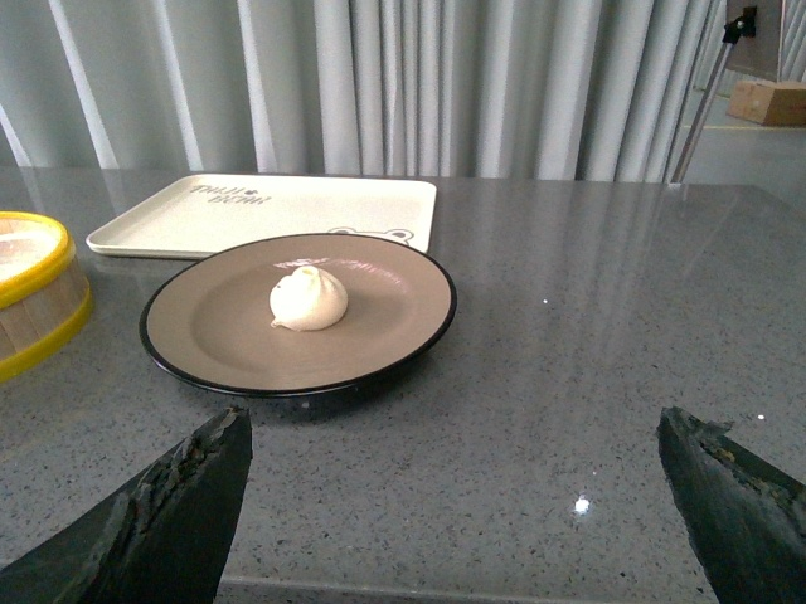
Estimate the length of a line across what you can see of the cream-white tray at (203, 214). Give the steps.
Actual span ≈ 39.0 cm
Edges: (114, 219), (432, 208)
Span in the image = √((432 − 114)² + (219 − 208)²) = 318 px
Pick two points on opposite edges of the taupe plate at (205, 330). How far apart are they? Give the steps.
Actual span ≈ 21.5 cm
Edges: (140, 330), (455, 300)
Span in the image = √((455 − 140)² + (330 − 300)²) = 316 px
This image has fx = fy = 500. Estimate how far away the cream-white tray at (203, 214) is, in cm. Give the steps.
Depth = focal length × actual span ÷ span in the image = 500 × 39.0 ÷ 318 = 61.3 cm
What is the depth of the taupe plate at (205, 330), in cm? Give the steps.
Depth = focal length × actual span ÷ span in the image = 500 × 21.5 ÷ 316 = 34.0 cm
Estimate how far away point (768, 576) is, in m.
0.073
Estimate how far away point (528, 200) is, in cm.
70.9
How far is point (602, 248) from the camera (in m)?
0.564
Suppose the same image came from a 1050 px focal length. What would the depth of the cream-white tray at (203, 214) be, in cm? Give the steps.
Depth = focal length × actual span ÷ span in the image = 1050 × 39.0 ÷ 318 = 128.8 cm
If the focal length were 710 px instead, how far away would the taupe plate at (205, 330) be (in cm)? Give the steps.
Depth = focal length × actual span ÷ span in the image = 710 × 21.5 ÷ 316 = 48.3 cm
